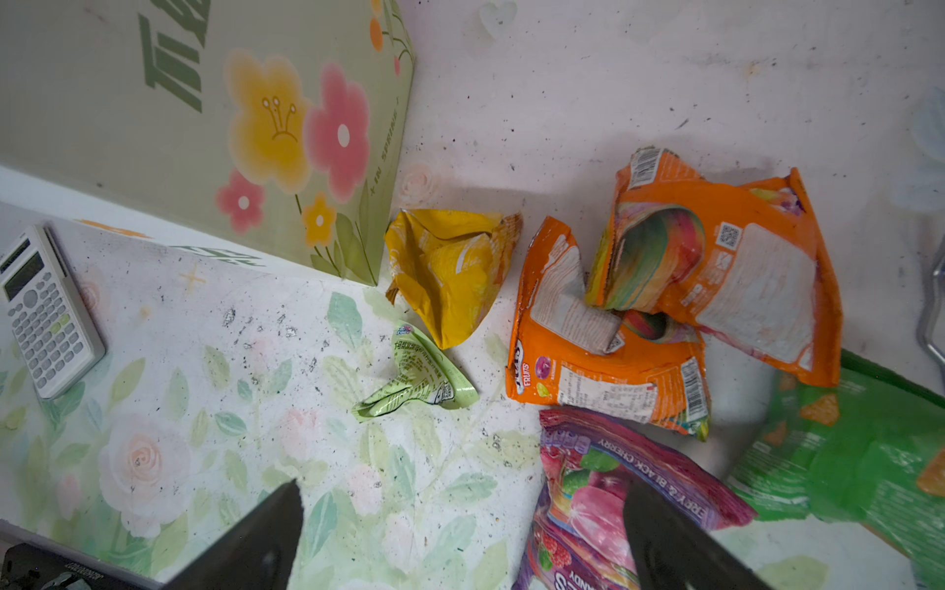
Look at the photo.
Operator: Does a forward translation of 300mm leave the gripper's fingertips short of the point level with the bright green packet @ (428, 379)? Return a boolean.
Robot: false
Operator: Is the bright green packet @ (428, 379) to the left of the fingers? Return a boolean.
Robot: true
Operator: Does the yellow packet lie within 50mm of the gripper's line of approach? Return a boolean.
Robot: true
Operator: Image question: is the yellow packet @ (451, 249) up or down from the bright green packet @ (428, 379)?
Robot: up
